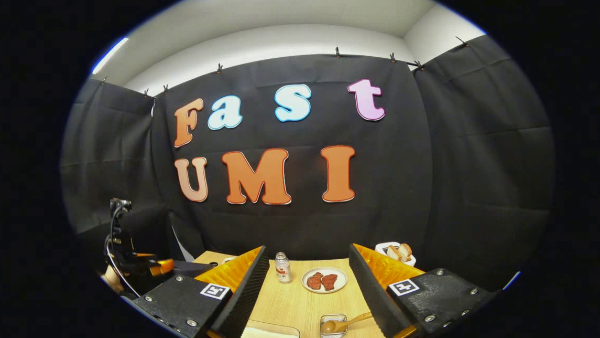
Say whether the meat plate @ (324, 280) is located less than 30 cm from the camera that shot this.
no
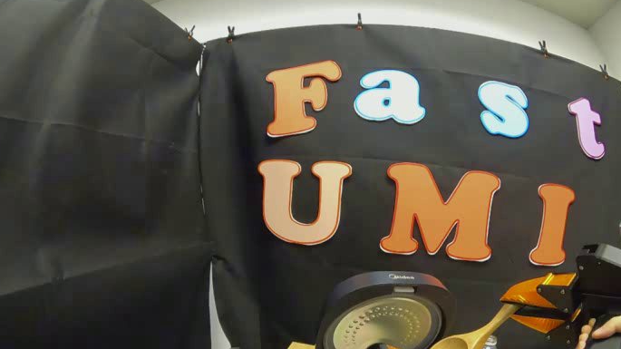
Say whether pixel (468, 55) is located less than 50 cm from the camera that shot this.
no
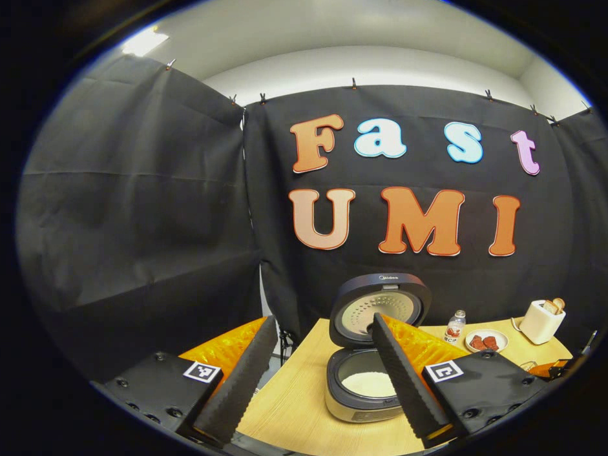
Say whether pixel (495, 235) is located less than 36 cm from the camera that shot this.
no
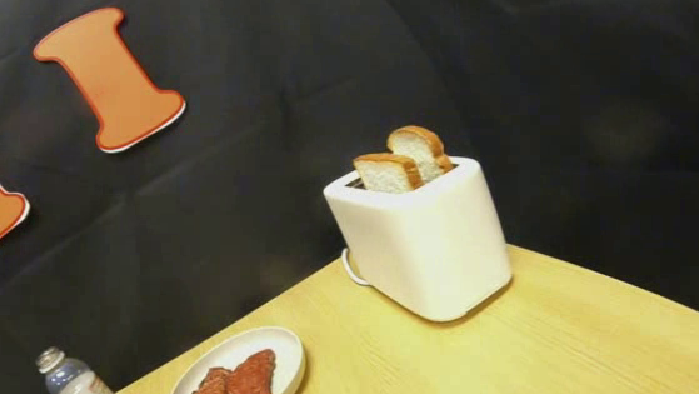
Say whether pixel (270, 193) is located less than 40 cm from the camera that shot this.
no
